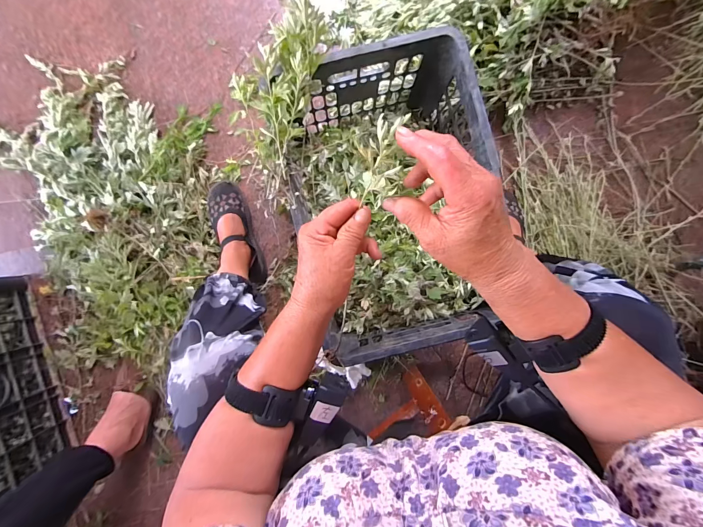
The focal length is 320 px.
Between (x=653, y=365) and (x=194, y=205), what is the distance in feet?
2.693

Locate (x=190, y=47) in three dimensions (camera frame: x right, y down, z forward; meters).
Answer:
(-0.389, -0.524, 0.770)

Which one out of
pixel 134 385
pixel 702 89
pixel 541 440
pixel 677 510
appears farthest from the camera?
pixel 702 89

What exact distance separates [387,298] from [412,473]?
35.7cm

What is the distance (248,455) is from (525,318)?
0.269 m

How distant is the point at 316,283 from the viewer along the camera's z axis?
11.37 inches

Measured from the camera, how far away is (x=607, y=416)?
0.870ft

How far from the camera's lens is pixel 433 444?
31.1 centimetres

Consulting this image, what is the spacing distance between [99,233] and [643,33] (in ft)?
4.515

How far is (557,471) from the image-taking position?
0.785ft

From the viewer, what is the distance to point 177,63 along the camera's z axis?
0.770 metres

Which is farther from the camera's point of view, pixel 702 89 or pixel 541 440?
pixel 702 89

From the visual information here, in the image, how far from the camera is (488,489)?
0.234 meters

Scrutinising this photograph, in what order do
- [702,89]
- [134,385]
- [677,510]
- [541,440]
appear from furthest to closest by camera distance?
1. [702,89]
2. [134,385]
3. [541,440]
4. [677,510]

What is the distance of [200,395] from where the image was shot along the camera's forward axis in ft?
1.099

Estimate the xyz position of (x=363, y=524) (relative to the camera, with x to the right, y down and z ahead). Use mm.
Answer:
(9, 183, 222)

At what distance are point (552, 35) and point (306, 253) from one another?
80.4 cm

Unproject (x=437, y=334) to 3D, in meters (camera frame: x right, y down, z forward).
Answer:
(0.138, 0.114, 0.512)

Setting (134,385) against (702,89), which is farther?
(702,89)

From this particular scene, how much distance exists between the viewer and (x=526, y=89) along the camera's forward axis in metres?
0.723

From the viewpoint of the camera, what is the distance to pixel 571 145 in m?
0.769

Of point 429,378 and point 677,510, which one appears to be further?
point 429,378

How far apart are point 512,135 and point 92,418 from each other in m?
1.232
